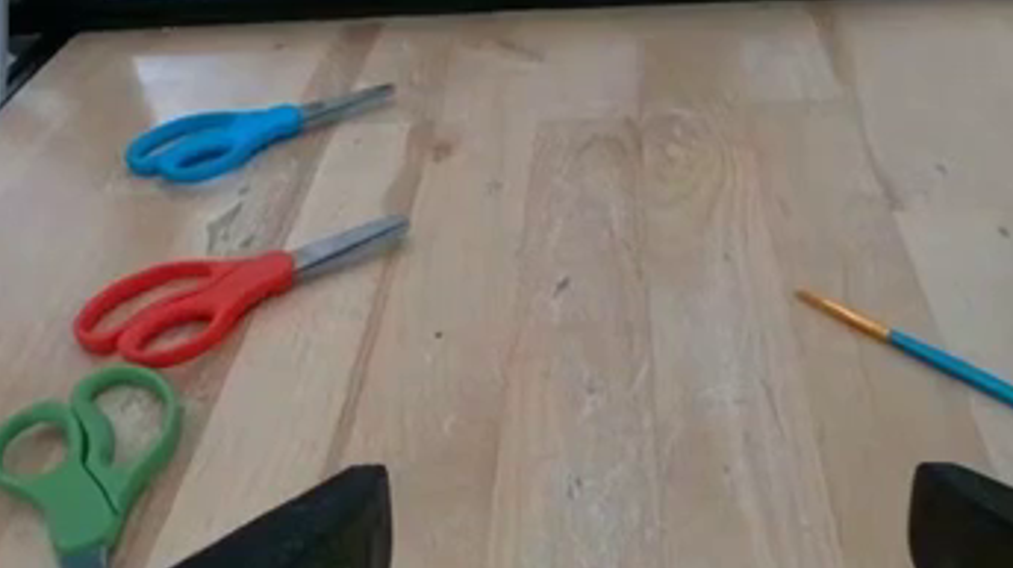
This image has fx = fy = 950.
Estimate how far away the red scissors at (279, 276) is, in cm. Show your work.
Physical size ≈ 12.0 cm
Edges: (81, 343), (399, 237)
Apparent size = √((399 − 81)² + (343 − 237)²) = 335 px
Distance = focal length × physical size / apparent size = 950 × 12.0 / 335 = 34.0 cm
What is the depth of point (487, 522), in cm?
26.4
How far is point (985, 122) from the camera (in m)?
0.413
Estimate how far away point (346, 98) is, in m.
0.460
